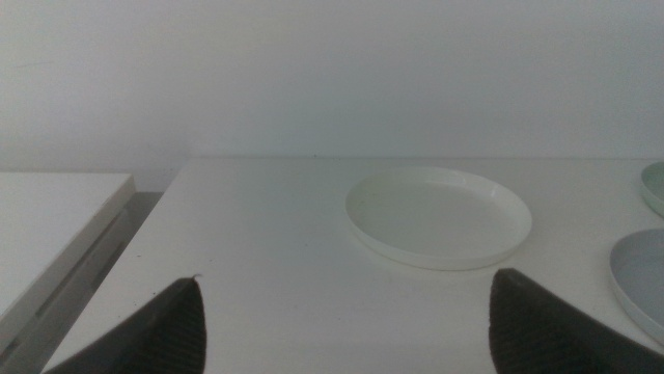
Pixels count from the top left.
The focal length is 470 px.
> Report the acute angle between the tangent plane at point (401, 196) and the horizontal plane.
~1 degree
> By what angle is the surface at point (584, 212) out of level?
~0 degrees
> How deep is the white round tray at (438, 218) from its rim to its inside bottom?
~1.7 centimeters
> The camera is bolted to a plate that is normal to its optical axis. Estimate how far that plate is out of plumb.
~27 degrees
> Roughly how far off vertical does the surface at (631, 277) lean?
~89 degrees
